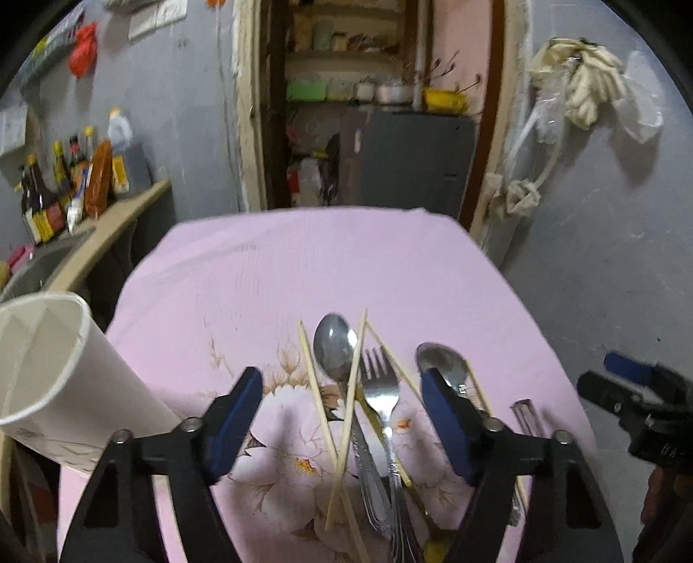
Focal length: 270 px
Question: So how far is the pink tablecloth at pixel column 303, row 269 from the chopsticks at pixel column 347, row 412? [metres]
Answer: 0.161 metres

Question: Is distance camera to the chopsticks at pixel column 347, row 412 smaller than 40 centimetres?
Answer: yes

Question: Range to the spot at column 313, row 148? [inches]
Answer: 62.8 inches

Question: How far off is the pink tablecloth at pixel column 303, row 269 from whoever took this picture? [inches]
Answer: 11.0 inches

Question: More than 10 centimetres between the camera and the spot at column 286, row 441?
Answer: yes

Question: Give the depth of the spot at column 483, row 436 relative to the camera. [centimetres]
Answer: 6.7 centimetres

